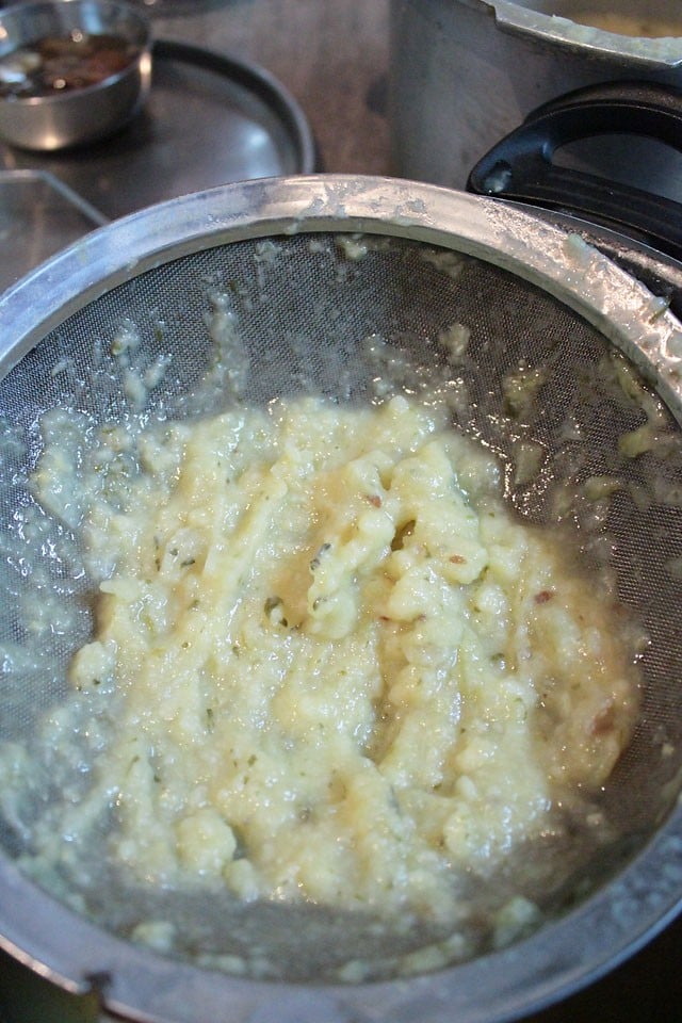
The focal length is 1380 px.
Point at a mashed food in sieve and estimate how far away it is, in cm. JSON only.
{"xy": [328, 656], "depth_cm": 33.1}
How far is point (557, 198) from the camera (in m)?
0.345
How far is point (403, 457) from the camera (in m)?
0.362
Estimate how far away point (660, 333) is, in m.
0.327
